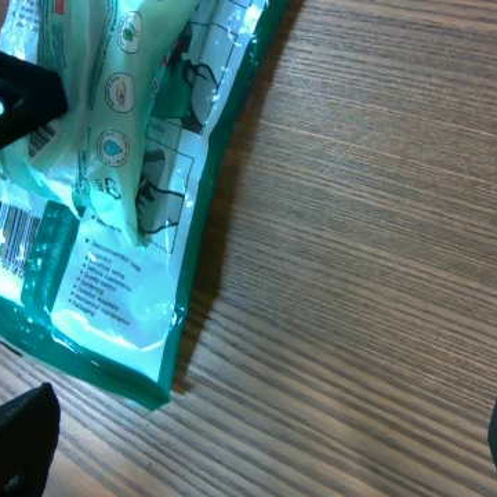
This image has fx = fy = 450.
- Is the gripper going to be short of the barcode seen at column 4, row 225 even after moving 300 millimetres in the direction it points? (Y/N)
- N
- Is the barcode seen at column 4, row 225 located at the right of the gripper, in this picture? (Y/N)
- N
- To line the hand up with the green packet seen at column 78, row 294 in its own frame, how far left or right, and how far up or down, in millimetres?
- left 90 millimetres, down 32 millimetres
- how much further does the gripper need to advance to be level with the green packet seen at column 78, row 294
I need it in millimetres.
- approximately 103 millimetres
